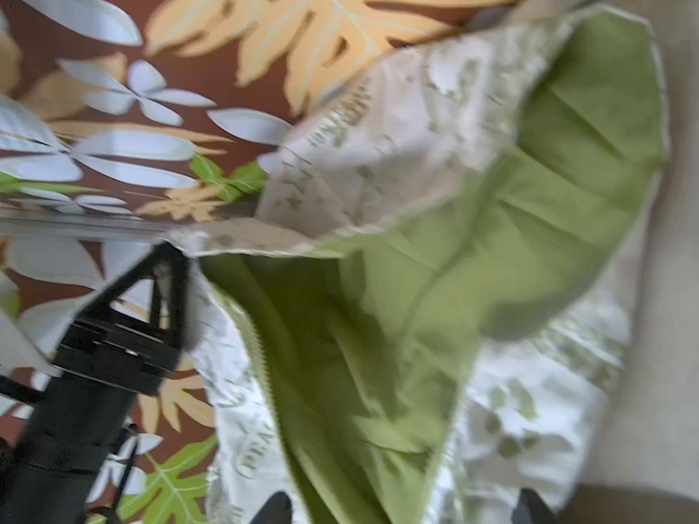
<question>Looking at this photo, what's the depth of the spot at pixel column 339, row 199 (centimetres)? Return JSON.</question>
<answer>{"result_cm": 27.6}</answer>
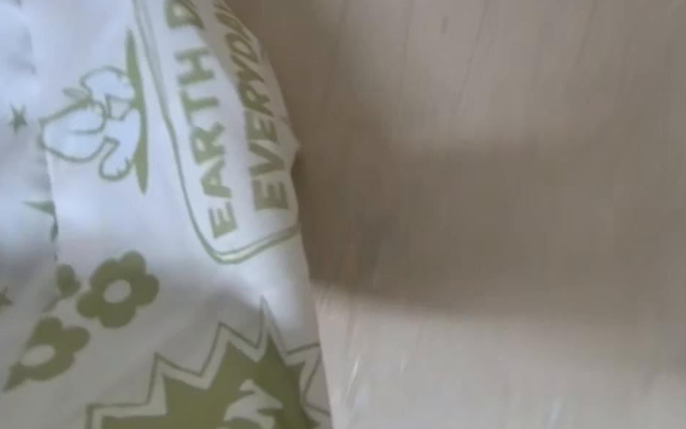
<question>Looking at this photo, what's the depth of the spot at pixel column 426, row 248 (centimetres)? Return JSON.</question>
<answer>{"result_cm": 14.1}</answer>
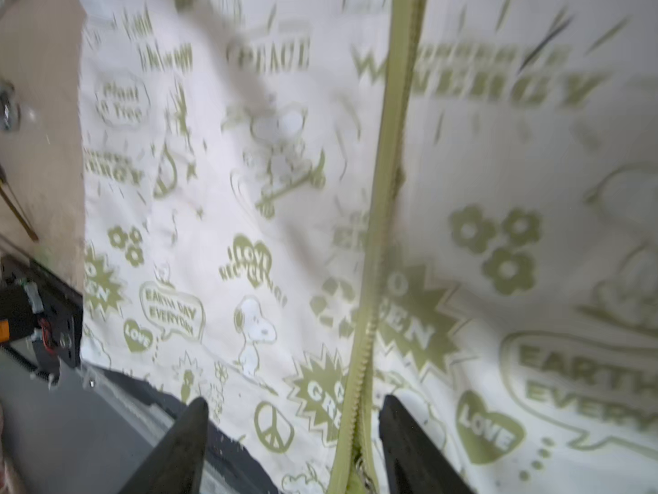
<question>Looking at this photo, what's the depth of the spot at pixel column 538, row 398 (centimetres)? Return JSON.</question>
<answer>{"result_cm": 13.4}</answer>
